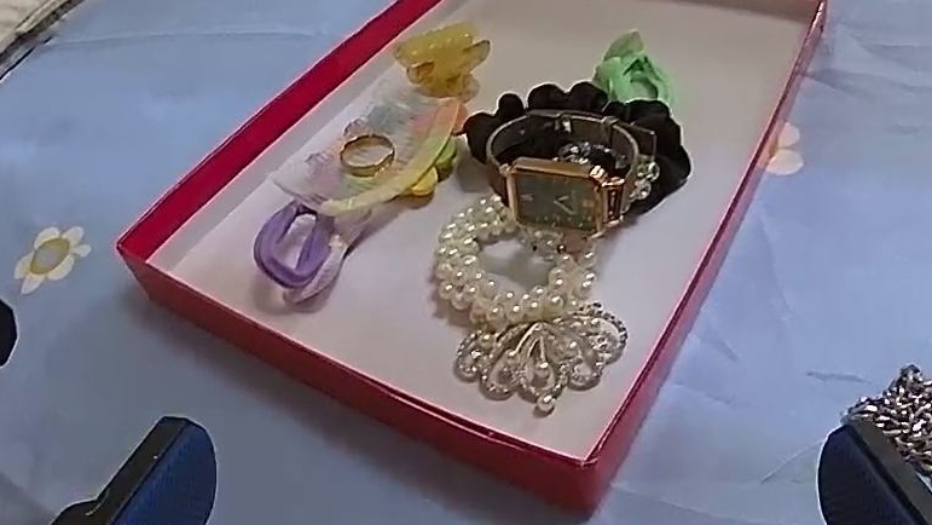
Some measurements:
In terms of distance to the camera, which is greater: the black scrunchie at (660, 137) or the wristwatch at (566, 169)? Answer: It would be the black scrunchie.
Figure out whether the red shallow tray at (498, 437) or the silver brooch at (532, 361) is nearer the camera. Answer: the red shallow tray
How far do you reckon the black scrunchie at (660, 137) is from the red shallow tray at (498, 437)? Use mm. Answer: I get 141 mm.
